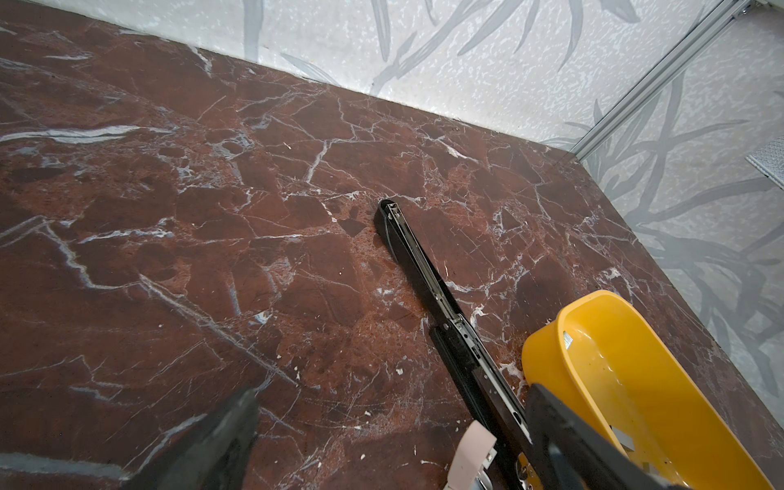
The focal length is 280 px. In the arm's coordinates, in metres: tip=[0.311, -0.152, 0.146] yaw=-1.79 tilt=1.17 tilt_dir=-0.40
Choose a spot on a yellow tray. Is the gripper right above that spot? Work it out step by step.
Yellow tray: at (597, 356)
Going straight down, the gripper lands at: (314, 442)
Error right in the image ≈ 0.338 m
Error up in the image ≈ 0.090 m
Image right, in the arm's axes = (cos(yaw), sin(yaw)) = (cos(-1.79), sin(-1.79)) = (-0.217, -0.976)
Image up, in the arm's axes = (-sin(yaw), cos(yaw)) = (0.976, -0.217)
Move = error right × image right + error up × image up = 0.338 × (-0.217, -0.976) + 0.090 × (0.976, -0.217) = (0.014, -0.349) m
Goal = tip + move = (0.311, -0.152) + (0.014, -0.349) = (0.325, -0.501) m
Distance to move = √(0.014² + (-0.349)²) = 0.349 m
Lined up (within 0.02 m)? 0.349 ≥ 0.02, so no
